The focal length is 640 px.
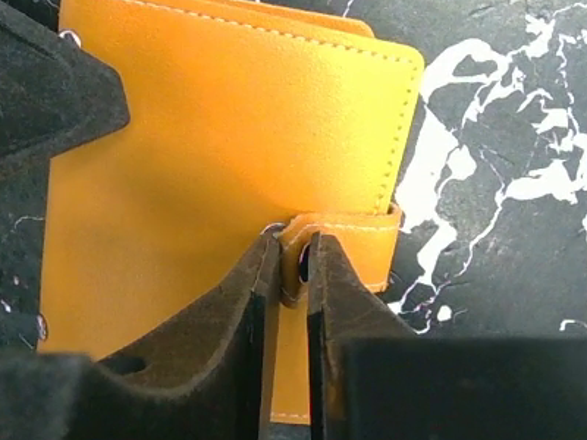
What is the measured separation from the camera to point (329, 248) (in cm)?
13.3

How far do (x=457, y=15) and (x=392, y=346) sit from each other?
0.427 ft

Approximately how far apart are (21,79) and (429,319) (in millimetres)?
119

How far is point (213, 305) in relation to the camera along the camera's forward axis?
0.325 ft

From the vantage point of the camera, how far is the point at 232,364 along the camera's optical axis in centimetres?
7.5

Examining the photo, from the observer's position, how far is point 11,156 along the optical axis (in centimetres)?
11.6

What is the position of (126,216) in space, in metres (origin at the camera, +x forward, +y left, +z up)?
(0.154, 0.040, 0.001)

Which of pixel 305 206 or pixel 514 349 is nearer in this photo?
pixel 514 349

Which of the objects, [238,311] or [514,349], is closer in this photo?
[514,349]

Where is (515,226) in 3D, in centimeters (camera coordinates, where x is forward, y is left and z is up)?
(16.7, -5.9, -0.2)

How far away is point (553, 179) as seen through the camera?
16.2 centimetres

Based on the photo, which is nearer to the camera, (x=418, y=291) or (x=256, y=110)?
(x=256, y=110)

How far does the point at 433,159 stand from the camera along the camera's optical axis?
0.160 meters

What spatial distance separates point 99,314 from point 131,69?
0.206 ft

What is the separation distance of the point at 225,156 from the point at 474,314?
8.3 centimetres

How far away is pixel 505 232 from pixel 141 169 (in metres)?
0.095

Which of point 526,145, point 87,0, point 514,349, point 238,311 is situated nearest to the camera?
point 514,349

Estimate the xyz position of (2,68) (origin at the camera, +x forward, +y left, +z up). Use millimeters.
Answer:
(113, 52, 27)

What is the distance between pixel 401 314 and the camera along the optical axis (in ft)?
0.581

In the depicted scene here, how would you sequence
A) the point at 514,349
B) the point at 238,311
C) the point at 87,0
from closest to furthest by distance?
the point at 514,349, the point at 238,311, the point at 87,0

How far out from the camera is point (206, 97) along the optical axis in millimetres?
143

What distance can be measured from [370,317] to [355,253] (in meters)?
0.060

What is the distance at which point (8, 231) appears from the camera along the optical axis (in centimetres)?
16.8
